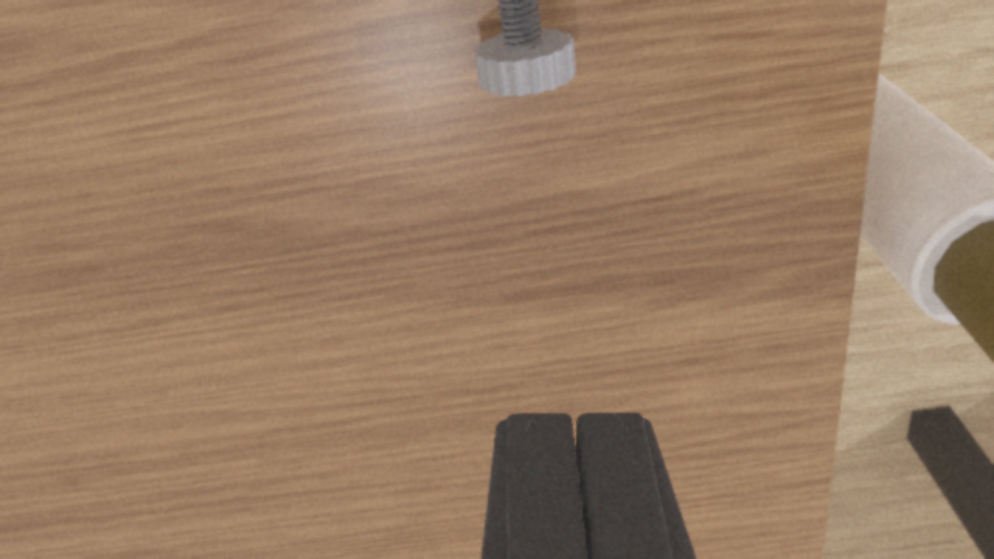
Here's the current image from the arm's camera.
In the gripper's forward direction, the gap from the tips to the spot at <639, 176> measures thirteen inches.
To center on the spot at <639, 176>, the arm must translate right.
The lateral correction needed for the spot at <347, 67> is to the left.
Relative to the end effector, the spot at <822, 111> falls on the right.
